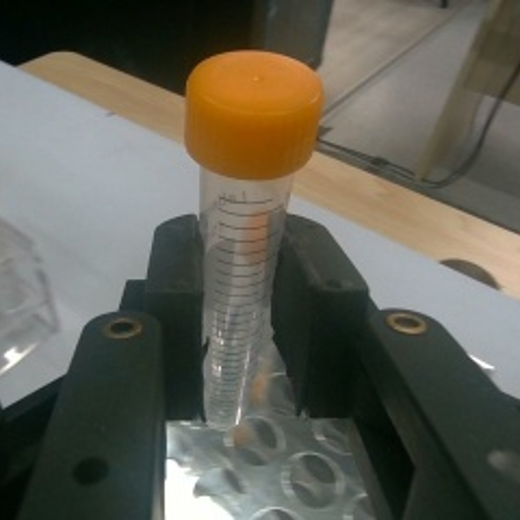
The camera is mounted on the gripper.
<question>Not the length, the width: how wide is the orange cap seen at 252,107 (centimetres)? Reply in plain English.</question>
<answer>The breadth of the orange cap seen at 252,107 is about 1.8 cm.</answer>
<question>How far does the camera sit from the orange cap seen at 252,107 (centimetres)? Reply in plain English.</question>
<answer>The depth of the orange cap seen at 252,107 is 5.9 cm.</answer>
